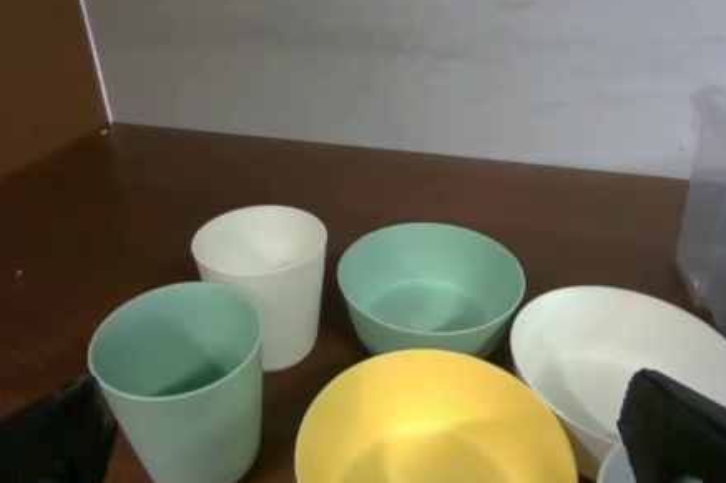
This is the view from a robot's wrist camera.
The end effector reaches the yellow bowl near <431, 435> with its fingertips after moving 32 millimetres right, 161 millimetres down and 135 millimetres forward.
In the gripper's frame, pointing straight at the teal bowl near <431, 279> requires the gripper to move down.
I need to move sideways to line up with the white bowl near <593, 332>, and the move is 141 millimetres right.
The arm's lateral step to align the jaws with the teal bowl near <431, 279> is 44 millimetres right.
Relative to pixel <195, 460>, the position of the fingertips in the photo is higher.
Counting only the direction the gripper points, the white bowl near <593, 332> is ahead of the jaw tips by 203 millimetres.
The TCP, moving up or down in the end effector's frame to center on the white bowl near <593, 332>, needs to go 147 millimetres down.
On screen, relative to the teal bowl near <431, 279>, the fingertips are lower.
